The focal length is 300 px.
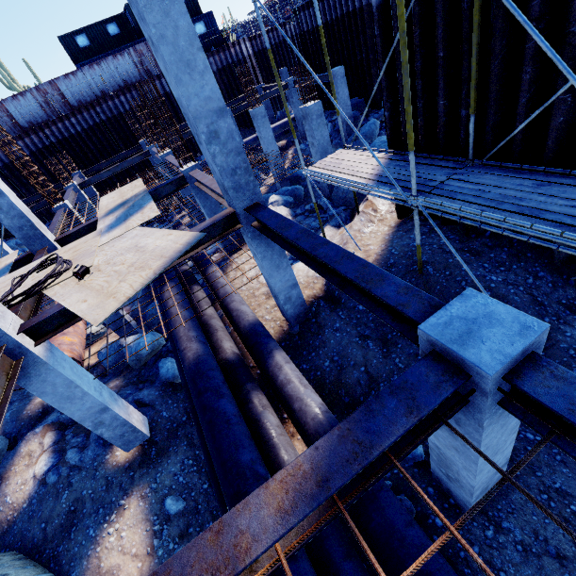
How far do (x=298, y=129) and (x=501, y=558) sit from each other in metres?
23.3

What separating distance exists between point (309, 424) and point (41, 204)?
19173 mm

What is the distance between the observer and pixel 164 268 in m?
5.09

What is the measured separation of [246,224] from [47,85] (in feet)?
91.8

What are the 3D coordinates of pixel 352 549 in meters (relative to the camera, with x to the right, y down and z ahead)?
(0.83, 3.37, 3.96)

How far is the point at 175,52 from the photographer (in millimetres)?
4381

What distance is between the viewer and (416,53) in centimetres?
580

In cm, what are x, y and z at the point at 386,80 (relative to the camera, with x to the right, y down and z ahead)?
(222, -465, 673)

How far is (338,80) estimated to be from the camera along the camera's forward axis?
52.1ft

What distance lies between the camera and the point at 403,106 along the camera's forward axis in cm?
672

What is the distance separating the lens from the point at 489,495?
71.6 inches

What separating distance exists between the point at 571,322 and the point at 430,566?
457 centimetres

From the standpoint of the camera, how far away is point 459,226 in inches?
286

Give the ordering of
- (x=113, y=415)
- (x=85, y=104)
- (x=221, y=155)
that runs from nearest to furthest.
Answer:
(x=221, y=155) < (x=113, y=415) < (x=85, y=104)

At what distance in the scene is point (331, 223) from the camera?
11.3 meters

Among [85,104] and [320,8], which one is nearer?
[320,8]

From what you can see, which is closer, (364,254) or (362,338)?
(362,338)

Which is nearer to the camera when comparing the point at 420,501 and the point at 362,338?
the point at 420,501

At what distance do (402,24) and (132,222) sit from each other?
678 cm

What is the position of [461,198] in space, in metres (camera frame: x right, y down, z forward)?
(2.99, -1.55, 5.22)

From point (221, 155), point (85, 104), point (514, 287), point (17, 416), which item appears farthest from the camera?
point (85, 104)

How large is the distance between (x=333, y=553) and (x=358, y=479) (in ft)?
8.02

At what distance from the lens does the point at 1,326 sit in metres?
4.91
